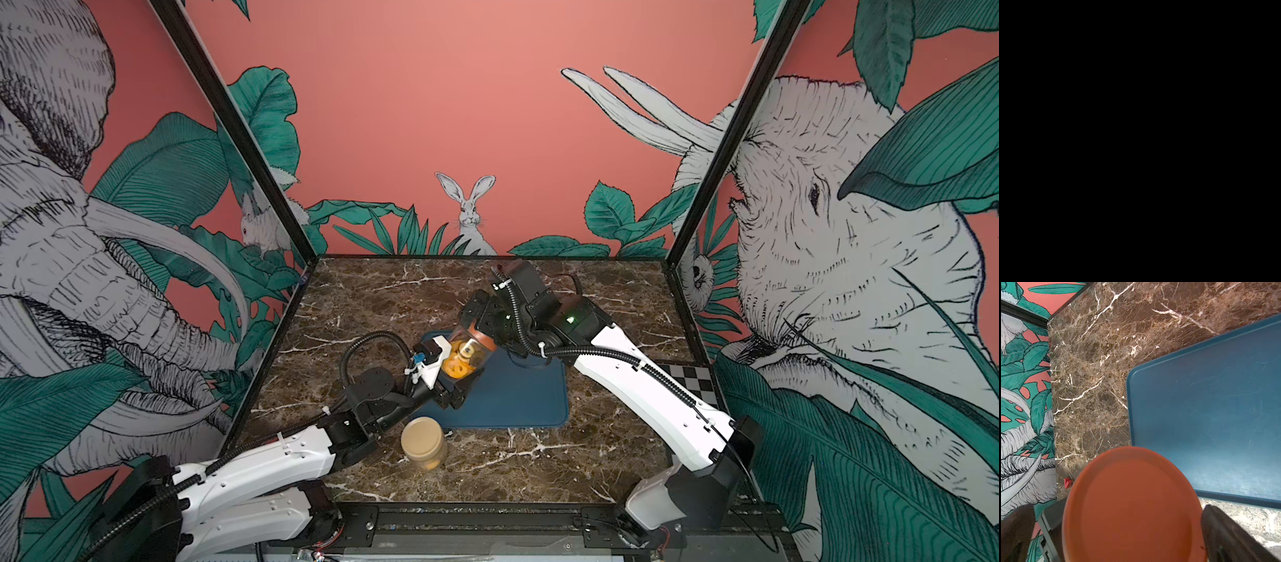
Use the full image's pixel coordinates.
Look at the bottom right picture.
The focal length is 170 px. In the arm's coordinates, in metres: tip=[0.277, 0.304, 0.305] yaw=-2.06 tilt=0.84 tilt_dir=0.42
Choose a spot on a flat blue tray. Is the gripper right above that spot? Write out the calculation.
Flat blue tray: at (1262, 399)
Where the gripper would land: (1225, 444)
Error right in the picture ≈ 0.051 m
Error up in the picture ≈ 0.072 m
Picture right, in the arm's axes = (cos(yaw), sin(yaw)) = (cos(-2.06), sin(-2.06)) = (-0.470, -0.883)
Picture up, in the arm's axes = (-sin(yaw), cos(yaw)) = (0.883, -0.470)
Move = error right · picture right + error up · picture up = 0.051 · (-0.470, -0.883) + 0.072 · (0.883, -0.470) = (0.040, -0.079) m
Goal = tip + move = (0.277, 0.304) + (0.040, -0.079) = (0.317, 0.225) m
Distance to move = √(0.040² + (-0.079)²) = 0.089 m
Lined up (within 0.02 m)? 0.089 ≥ 0.02, so no
